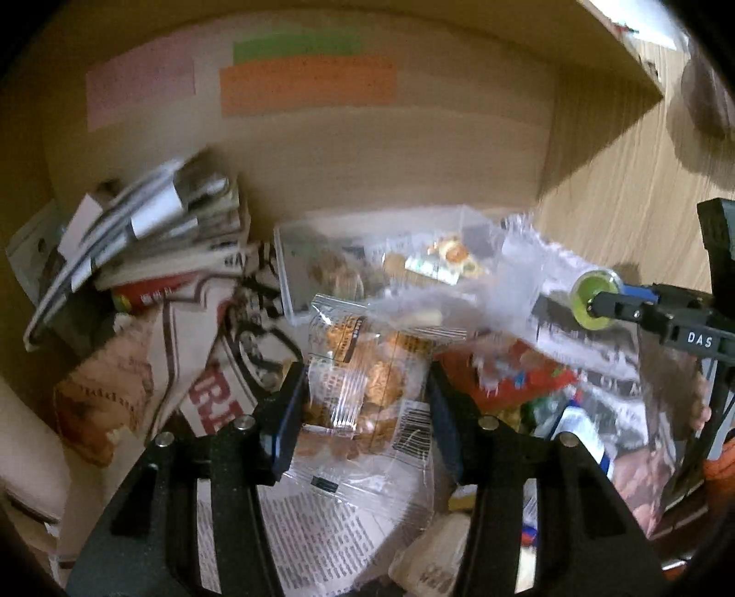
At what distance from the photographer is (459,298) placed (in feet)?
0.756

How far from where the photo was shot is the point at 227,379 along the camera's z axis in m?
0.217

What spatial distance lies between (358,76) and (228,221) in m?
0.222

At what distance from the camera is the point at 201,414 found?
7.51 inches

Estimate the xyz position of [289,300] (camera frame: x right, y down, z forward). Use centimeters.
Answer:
(-5.6, 0.3, 19.8)

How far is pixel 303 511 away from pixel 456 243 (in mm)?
343

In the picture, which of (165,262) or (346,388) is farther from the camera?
(165,262)

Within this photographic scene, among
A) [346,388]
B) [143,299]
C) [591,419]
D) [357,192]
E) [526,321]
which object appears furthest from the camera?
[357,192]

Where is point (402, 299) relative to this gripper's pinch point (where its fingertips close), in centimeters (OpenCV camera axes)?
(2.6, -3.2, 7.4)

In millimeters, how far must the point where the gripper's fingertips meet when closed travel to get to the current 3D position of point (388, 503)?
103

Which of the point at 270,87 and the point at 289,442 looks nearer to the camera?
the point at 289,442

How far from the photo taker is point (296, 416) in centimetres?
8.8

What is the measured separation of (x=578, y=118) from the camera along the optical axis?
0.304 meters

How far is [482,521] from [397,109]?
381 millimetres

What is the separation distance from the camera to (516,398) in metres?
0.151

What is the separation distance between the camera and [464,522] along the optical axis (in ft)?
0.354

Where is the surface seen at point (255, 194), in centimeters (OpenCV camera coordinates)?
(-13.6, -12.3, 30.9)

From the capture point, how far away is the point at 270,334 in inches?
10.27

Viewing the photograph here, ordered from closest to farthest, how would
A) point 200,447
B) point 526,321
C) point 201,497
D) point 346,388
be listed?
point 200,447 < point 346,388 < point 201,497 < point 526,321

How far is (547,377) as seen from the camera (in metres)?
0.160

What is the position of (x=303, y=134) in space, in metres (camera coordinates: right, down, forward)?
(-0.074, -0.188, 0.284)

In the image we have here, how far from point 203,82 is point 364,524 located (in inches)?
16.46

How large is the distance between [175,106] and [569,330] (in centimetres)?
52.4

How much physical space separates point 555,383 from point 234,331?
277 mm

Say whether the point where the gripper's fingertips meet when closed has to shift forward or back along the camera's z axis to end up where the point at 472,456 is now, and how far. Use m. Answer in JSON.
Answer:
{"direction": "back", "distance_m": 0.067}

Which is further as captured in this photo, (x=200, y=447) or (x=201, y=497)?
(x=201, y=497)

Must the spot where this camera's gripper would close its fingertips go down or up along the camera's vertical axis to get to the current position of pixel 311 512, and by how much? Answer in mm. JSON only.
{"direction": "down", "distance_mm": 106}
